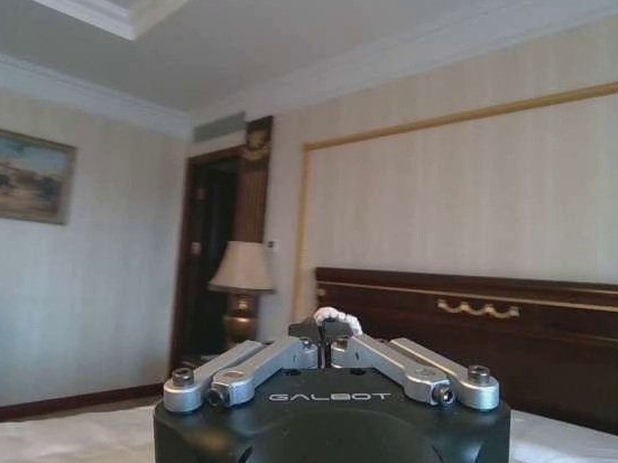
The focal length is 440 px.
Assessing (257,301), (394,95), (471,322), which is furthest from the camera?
(257,301)

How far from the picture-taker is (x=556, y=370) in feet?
5.85

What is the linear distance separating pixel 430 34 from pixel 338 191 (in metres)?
1.00

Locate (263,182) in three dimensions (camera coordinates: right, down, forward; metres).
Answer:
(-0.335, -0.360, 3.206)

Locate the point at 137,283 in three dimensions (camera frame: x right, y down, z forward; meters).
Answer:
(-1.458, 0.438, 3.699)

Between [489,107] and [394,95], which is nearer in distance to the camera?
[489,107]

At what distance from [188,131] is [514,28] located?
2847 mm

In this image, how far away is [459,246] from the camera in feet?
7.07

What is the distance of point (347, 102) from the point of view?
2.75 meters

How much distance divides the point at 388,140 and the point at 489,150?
0.58 m

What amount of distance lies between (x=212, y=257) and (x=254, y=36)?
202.6 centimetres

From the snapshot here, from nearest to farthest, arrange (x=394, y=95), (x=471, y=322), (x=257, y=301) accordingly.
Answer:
(x=471, y=322)
(x=394, y=95)
(x=257, y=301)

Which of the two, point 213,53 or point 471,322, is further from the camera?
point 213,53

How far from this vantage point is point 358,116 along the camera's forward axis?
2.68 meters

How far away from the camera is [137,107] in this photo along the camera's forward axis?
3.69 meters

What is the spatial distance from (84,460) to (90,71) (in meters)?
2.81

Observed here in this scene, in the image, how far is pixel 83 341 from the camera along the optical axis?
3.37m

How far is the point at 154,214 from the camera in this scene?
3.82 meters

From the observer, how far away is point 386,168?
2.50 metres

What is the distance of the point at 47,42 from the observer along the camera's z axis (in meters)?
2.72

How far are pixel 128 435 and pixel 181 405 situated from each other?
153.7 centimetres

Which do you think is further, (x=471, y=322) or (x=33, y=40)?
(x=33, y=40)

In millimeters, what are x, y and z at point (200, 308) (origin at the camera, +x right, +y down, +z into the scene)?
(-963, 684, 3880)
